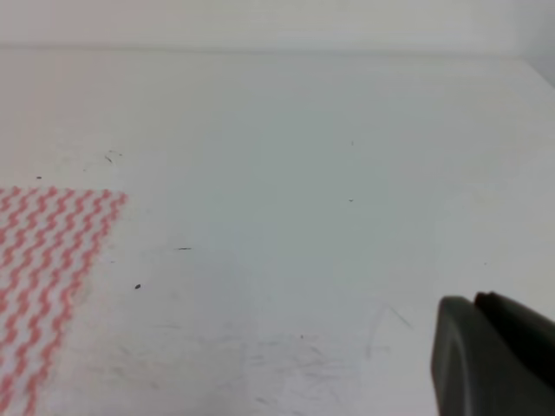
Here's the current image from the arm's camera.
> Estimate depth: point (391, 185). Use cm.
41.3
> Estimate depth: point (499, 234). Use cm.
36.7
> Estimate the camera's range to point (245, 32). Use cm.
63.2
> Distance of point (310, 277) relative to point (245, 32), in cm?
40.4
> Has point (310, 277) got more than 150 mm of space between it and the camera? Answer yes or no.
yes
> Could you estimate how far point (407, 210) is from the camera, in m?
0.388
